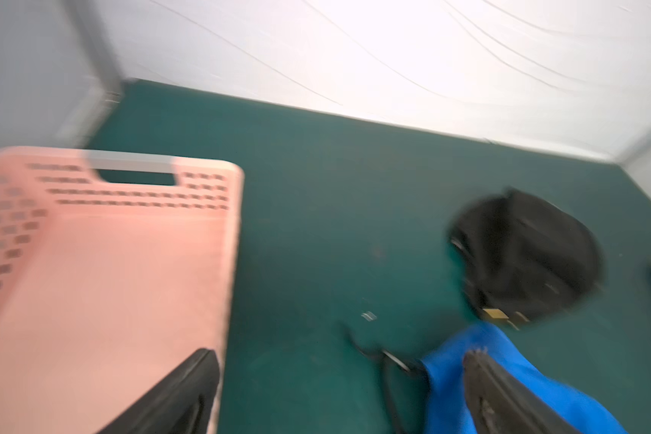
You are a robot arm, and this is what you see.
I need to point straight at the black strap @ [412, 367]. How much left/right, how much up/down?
The offset is 8.0 cm to the right and 17.1 cm down.

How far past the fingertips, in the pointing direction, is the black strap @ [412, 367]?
Something like 11.7 cm.

